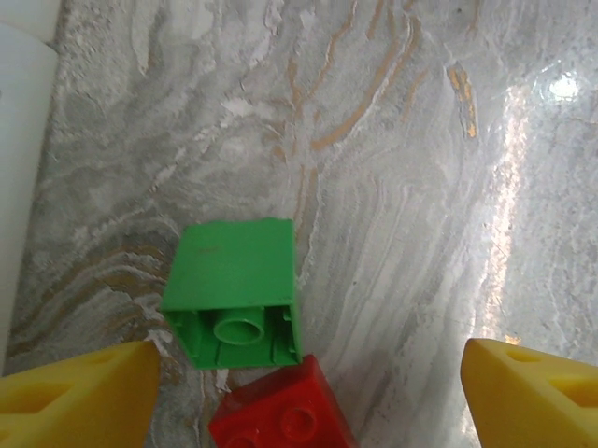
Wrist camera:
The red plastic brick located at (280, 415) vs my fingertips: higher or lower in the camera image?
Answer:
lower
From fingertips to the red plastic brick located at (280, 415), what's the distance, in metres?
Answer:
roughly 0.017 m
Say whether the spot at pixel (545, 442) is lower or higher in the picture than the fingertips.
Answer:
lower
